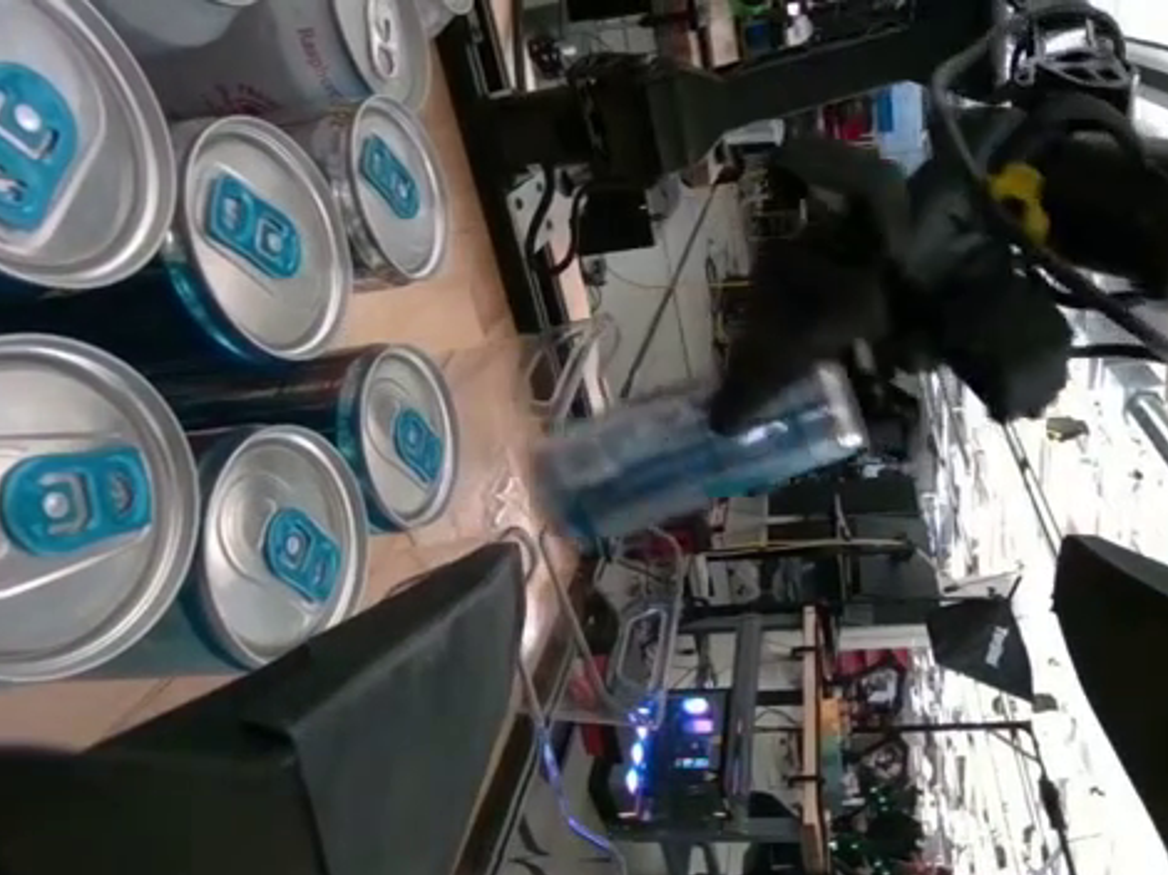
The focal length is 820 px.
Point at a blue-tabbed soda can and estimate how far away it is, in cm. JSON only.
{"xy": [639, 463], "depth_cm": 31.1}
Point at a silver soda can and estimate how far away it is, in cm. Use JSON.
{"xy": [369, 145], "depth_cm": 21.7}
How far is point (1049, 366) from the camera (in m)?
0.318
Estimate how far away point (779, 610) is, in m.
3.569
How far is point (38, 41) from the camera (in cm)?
12.6
